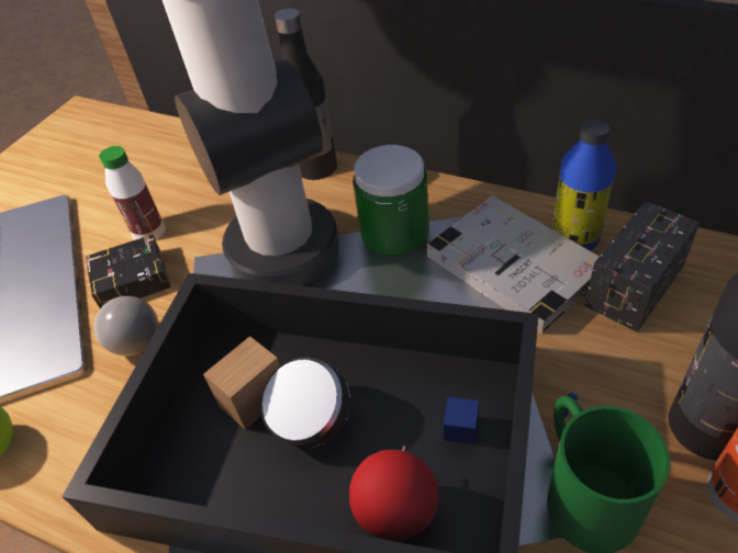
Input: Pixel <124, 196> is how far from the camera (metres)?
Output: 0.831 meters
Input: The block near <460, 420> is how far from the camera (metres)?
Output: 0.624 meters
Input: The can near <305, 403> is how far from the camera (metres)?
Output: 0.636 meters
